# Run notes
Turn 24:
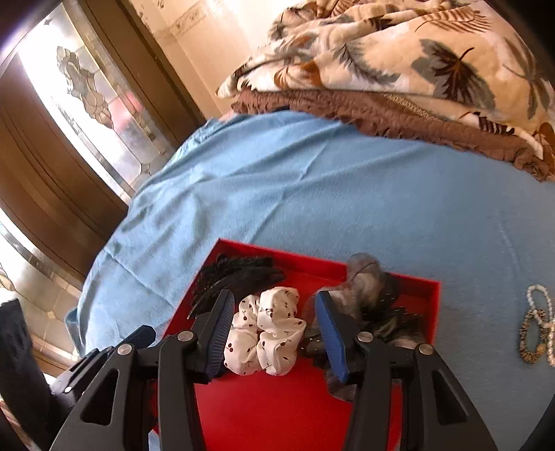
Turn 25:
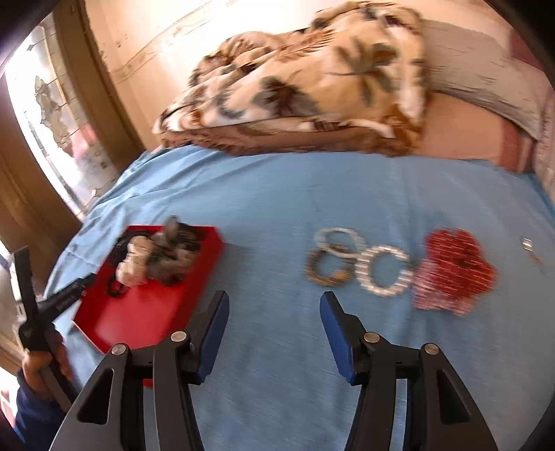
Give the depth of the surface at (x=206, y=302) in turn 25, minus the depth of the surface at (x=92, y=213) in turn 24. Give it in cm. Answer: -38.3 centimetres
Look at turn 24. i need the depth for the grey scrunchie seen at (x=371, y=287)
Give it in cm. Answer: about 13.7 centimetres
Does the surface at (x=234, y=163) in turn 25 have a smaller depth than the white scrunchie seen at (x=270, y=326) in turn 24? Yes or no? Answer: no
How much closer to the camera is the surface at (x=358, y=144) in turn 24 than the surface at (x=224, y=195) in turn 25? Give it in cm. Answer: 9.0 centimetres
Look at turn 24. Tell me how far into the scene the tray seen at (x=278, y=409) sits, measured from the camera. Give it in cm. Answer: about 14.5 centimetres
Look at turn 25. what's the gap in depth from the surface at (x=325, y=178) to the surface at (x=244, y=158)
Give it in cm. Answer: about 12.8 centimetres
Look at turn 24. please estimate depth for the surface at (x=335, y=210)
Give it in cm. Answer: about 25.6 centimetres
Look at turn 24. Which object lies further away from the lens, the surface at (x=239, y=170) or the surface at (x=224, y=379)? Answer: the surface at (x=239, y=170)
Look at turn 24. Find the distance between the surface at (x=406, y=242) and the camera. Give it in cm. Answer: about 19.7 centimetres
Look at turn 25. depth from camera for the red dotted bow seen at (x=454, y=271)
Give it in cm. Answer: about 14.9 centimetres
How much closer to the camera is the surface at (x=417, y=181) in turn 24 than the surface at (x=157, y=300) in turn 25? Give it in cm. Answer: 3.5 centimetres
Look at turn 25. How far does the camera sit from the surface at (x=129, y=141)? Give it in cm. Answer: about 93.1 centimetres
